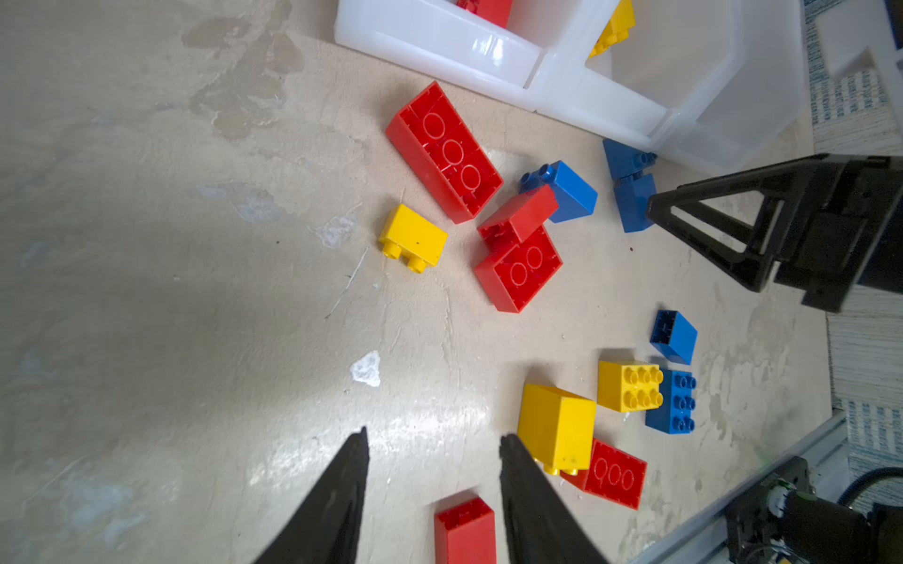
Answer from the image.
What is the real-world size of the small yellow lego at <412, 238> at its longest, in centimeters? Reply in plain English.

Estimated 3.3cm.

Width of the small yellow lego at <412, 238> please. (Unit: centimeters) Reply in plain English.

Maybe 2.2cm.

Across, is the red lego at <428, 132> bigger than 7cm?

no

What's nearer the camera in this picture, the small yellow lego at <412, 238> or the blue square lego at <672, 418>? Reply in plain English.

The small yellow lego is the nearer one.

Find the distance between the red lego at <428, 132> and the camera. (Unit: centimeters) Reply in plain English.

About 17.5cm from the camera.

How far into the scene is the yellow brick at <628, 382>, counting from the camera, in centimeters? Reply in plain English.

I'd say 23.2cm.

